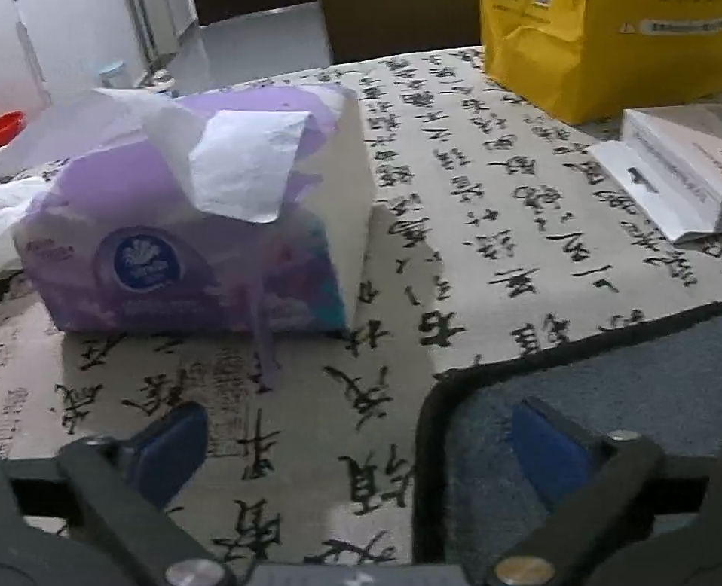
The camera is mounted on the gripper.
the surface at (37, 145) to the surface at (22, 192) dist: 20.4cm
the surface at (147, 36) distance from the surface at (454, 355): 357.8cm
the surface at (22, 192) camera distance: 32.4cm
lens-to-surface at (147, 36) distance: 307.9cm
